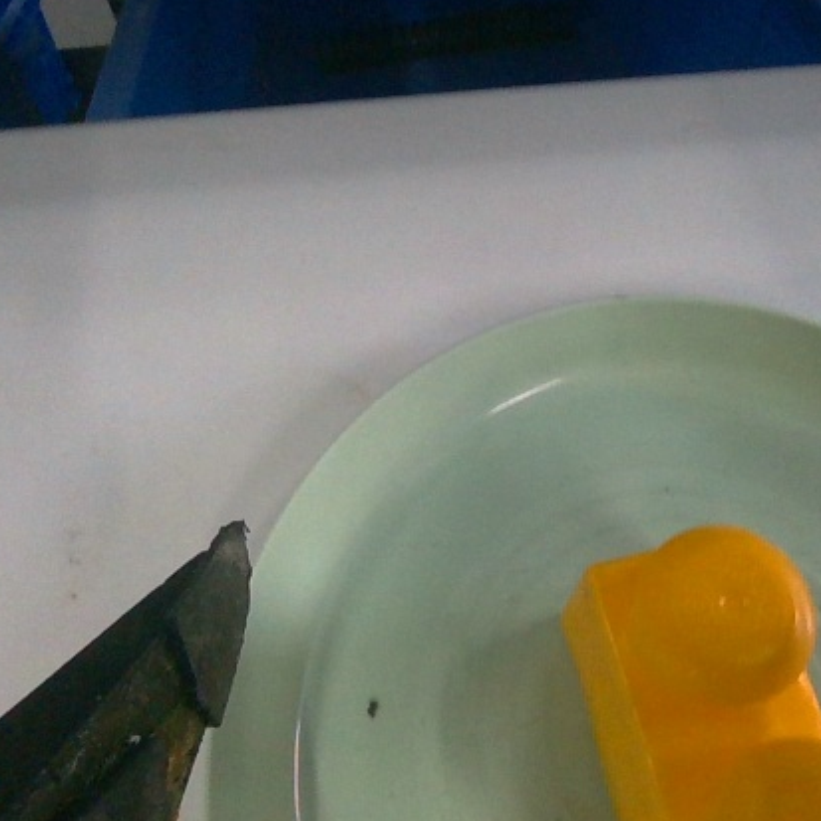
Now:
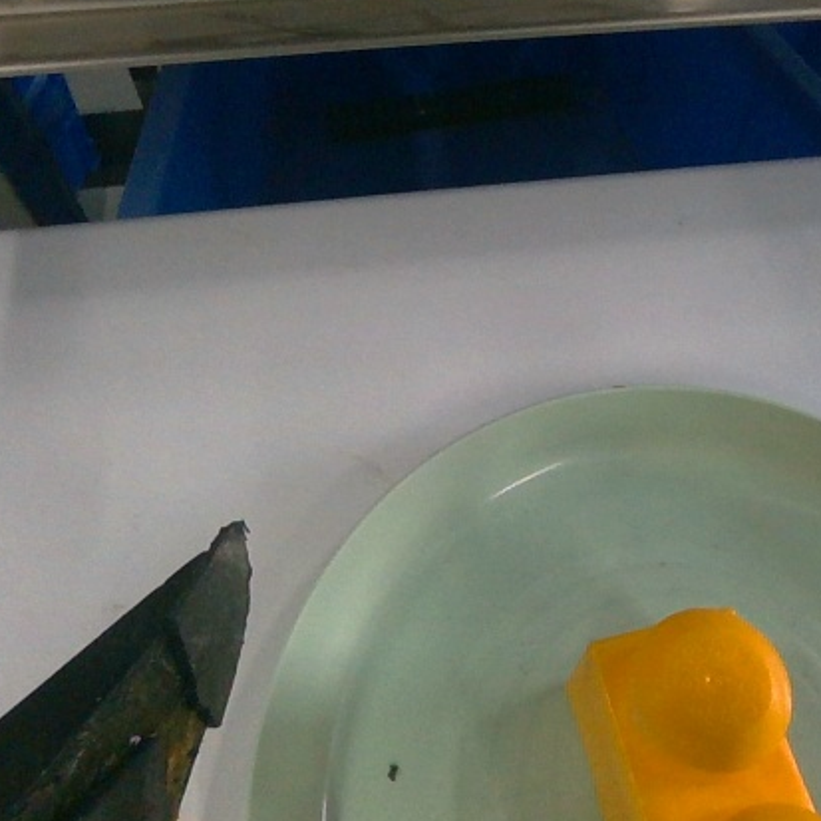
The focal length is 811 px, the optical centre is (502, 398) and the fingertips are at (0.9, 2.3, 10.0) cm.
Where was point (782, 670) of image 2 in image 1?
[803, 592]
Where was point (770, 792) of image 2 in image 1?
[788, 725]
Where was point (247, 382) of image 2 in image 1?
[217, 296]
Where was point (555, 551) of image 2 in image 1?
[550, 474]
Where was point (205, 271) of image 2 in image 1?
[175, 177]
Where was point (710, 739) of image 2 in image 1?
[723, 668]
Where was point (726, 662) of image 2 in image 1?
[743, 583]
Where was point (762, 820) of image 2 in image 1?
[781, 756]
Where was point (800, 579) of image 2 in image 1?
[813, 505]
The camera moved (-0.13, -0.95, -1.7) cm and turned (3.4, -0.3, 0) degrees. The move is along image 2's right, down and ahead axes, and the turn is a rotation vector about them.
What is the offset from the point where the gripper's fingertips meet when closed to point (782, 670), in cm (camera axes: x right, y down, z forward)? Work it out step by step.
In image 1: (803, 592)
Lens distortion: small
Corrected for the turn = (803, 592) rotated by (-3.4, 0.3, 0) degrees = (813, 644)
Parallax in x = 813 - 782 = 31 px
Pixels from centre = 813 - 502 = 311 px
Depth = (focal length * move right - pixels from centre * move ahead) / parallax = (811 * (-0.13) - 311 * (-1.7)) / 31 = (-105.43 - (-528.7)) / 31 = 423.27 / 31 = 13.7 cm
Right of the camera = (x - centre x) * depth / focal length = (782 - 502) * 13.7 / 811 = 4.7 cm
Down from the camera = (y - centre y) * depth / focal length = (670 - 398) * 13.7 / 811 = 4.6 cm
From the fingertips = (right, down, depth) - fingertips = (4.7, 4.6, 13.7) - (0.9, 2.3, 10.0) = (3.8, 2.3, 3.7) cm
Is that point where the fingertips would close? no
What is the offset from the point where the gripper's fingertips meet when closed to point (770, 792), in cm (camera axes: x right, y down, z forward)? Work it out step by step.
In image 1: (788, 725)
Lens distortion: small
Corrected for the turn = (788, 725) rotated by (-3.4, 0.3, 0) degrees = (800, 783)
Parallax in x = 800 - 770 = 30 px
Pixels from centre = 800 - 502 = 298 px
Depth = (focal length * move right - pixels from centre * move ahead) / parallax = (811 * (-0.13) - 298 * (-1.7)) / 30 = (-105.43 - (-506.6)) / 30 = 401.17 / 30 = 13.4 cm
Right of the camera = (x - centre x) * depth / focal length = (770 - 502) * 13.4 / 811 = 4.4 cm
Down from the camera = (y - centre y) * depth / focal length = (792 - 398) * 13.4 / 811 = 6.5 cm
From the fingertips = (right, down, depth) - fingertips = (4.4, 6.5, 13.4) - (0.9, 2.3, 10.0) = (3.5, 4.2, 3.4) cm
Is that point where the fingertips would close? no
